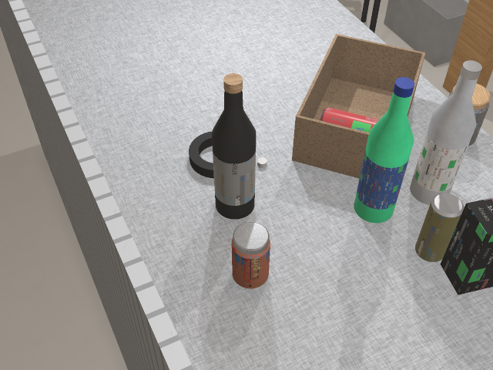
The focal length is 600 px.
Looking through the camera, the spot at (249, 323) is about nine hundred eighty-six millimetres away.
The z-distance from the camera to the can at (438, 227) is nine hundred ninety-five millimetres.
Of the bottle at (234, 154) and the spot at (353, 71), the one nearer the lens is the bottle at (234, 154).
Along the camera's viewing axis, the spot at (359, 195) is one thousand one hundred ten millimetres out.
